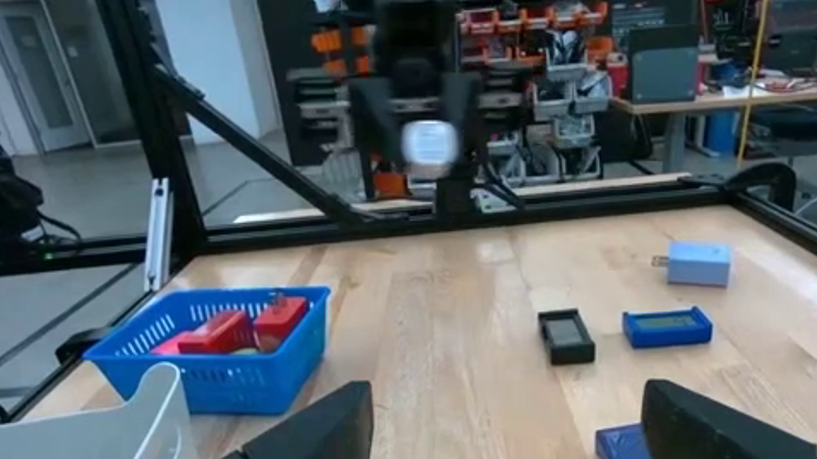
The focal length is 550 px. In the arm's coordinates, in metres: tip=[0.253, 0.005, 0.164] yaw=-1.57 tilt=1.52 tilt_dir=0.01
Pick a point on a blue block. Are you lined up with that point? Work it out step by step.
Blue block: pixel (619, 442)
Spot straight below the gripper: below the image
Error right in the image ≈ 0.068 m
Error up in the image ≈ 0.165 m
Image right, in the arm's axes = (cos(yaw), sin(yaw)) = (cos(-1.57), sin(-1.57)) = (0.001, -1.000)
Image up, in the arm's axes = (-sin(yaw), cos(yaw)) = (1.000, 0.001)
Move = error right * image right + error up * image up = 0.068 * (0.001, -1.000) + 0.165 * (1.000, 0.001) = (0.165, -0.068) m
New position = tip + move = (0.253, 0.005) + (0.165, -0.068) = (0.418, -0.063) m
Distance to move = sqrt(0.165^2 + (-0.068)^2) = 0.178 m
Lined up (within 0.02 m)? 0.178 >= 0.02, so no
